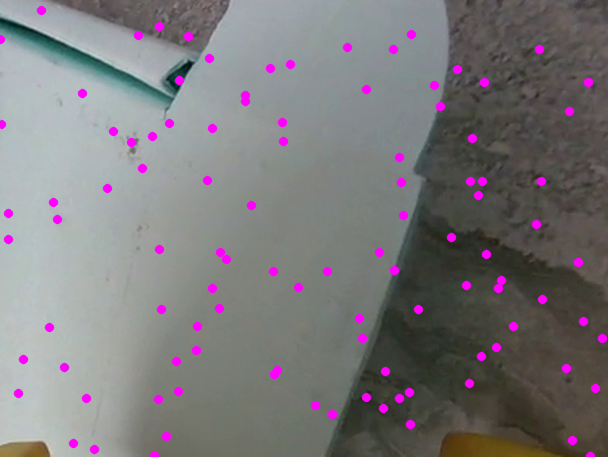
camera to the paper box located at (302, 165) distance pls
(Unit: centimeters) approx. 9.2 cm
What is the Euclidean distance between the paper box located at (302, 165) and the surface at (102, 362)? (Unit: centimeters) approx. 5.6 cm
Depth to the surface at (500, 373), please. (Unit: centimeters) approx. 10.3 cm
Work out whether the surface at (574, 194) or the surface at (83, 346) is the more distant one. the surface at (83, 346)
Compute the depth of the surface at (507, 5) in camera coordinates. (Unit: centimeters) approx. 10.1 cm
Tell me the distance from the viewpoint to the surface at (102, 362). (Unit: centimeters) approx. 11.5 cm
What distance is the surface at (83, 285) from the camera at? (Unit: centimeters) approx. 11.6 cm
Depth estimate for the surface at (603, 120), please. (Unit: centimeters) approx. 9.3 cm
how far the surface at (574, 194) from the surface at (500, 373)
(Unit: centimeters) approx. 3.0 cm
